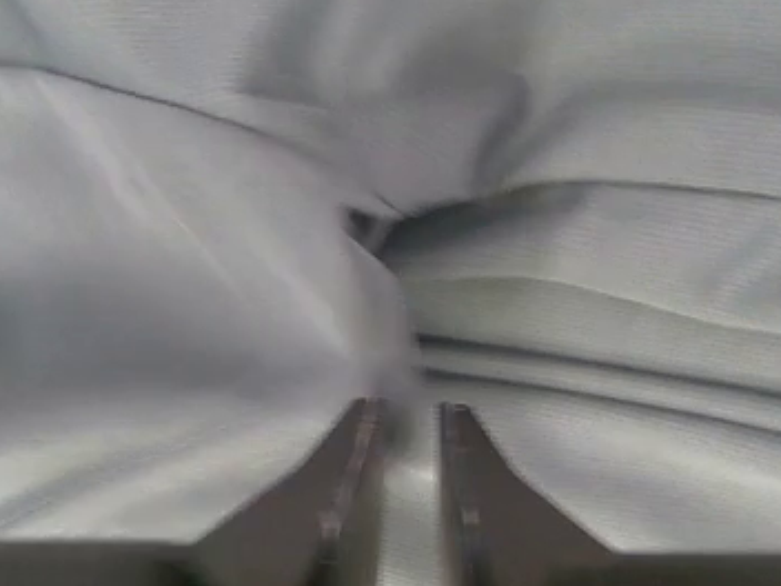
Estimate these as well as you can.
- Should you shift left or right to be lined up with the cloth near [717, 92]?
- The cloth near [717, 92]? right.
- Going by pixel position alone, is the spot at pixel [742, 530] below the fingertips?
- Yes.
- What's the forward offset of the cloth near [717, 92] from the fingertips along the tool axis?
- Around 55 millimeters to go.
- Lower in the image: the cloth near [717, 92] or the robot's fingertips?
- The robot's fingertips are lower in the image.
